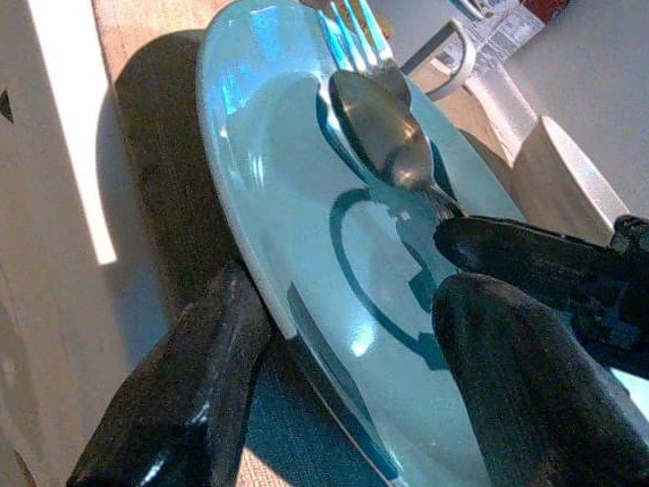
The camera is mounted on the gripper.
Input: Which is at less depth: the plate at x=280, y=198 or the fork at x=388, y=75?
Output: the plate
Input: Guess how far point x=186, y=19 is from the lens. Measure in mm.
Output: approx. 199mm
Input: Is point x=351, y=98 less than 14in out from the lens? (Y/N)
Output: Y
